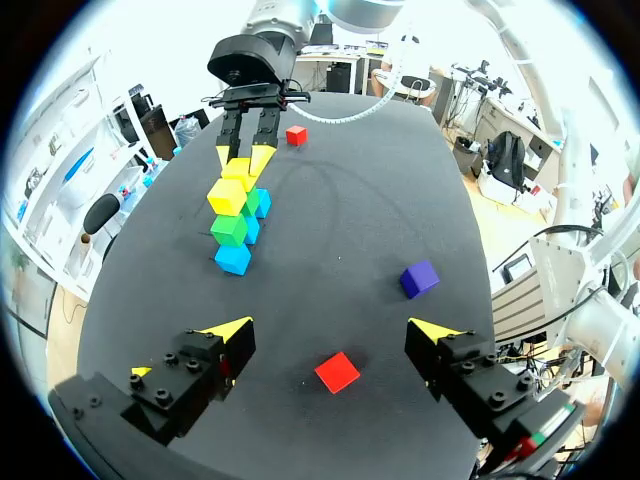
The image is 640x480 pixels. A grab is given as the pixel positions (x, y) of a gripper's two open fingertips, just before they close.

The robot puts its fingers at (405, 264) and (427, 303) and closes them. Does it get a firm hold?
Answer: Yes

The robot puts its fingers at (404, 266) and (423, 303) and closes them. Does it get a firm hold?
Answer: Yes

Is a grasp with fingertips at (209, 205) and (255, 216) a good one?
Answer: Yes

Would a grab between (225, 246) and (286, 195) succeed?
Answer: No

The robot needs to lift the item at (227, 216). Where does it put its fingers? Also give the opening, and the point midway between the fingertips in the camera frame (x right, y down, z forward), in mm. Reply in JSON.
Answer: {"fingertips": [[208, 213], [270, 185]], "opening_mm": 81, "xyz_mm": [-106, -53, 227]}

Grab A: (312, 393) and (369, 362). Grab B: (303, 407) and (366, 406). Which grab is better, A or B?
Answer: A

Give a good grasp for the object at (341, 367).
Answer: [[314, 386], [357, 356]]

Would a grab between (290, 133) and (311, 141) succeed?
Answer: Yes

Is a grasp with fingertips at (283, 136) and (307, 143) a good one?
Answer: Yes

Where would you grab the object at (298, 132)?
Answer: [[282, 140], [311, 137]]

